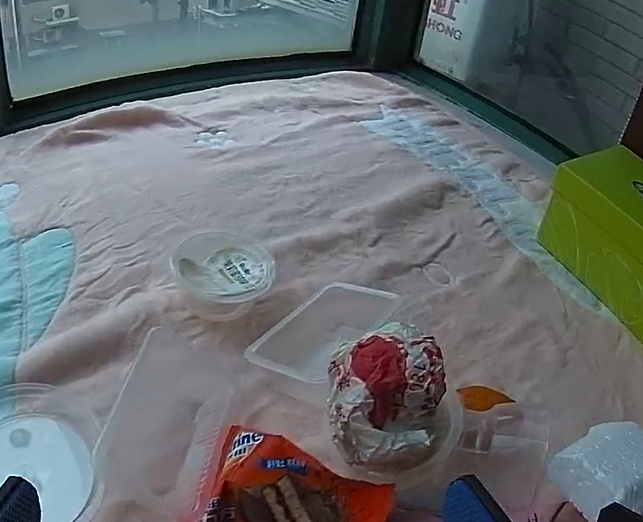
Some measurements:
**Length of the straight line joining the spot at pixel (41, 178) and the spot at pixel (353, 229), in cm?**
29 centimetres

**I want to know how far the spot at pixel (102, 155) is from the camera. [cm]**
45 centimetres

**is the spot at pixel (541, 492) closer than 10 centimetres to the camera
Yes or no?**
No

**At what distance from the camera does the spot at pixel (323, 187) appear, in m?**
0.46 metres

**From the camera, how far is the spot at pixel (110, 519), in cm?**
20 centimetres

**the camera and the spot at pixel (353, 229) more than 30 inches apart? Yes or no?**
No

